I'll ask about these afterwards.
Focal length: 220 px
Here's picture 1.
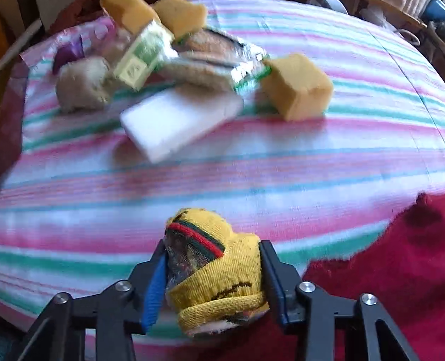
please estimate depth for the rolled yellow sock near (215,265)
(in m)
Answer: 0.093
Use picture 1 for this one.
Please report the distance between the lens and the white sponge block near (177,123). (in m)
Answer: 0.161
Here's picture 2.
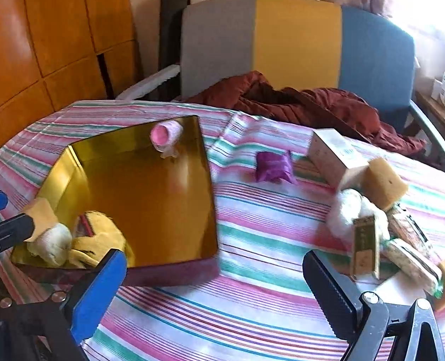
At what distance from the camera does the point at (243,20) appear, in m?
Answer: 0.771
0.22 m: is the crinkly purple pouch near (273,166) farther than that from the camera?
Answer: yes
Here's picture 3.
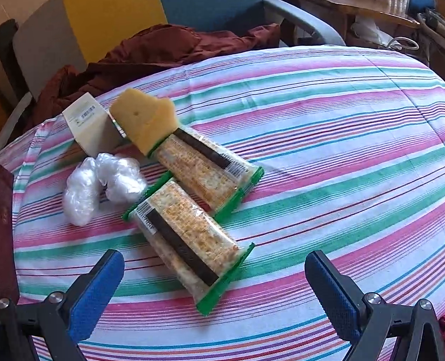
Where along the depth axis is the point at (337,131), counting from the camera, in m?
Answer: 0.211
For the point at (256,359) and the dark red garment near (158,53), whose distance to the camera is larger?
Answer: dark red garment near (158,53)
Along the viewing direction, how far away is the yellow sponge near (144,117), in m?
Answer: 0.201
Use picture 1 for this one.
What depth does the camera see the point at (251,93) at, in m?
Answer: 0.208
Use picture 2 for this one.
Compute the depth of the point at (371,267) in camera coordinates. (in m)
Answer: 0.174
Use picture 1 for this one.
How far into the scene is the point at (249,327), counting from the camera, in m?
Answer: 0.120
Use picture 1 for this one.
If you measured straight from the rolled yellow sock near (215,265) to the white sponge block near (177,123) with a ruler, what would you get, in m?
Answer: 0.111
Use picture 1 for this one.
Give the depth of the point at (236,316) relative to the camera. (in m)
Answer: 0.090
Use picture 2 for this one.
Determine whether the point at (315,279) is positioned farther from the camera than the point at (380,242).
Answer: no
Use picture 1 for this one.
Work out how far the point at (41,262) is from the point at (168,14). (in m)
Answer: 0.317
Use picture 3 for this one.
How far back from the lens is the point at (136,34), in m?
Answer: 0.431
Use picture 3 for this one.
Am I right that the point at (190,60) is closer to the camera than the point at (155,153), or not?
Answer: no
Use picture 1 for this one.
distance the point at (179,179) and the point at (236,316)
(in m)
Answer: 0.111
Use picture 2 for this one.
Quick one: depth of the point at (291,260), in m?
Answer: 0.226
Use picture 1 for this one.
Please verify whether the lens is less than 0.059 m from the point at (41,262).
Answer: no
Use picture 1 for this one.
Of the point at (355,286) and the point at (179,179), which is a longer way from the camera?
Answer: point at (179,179)
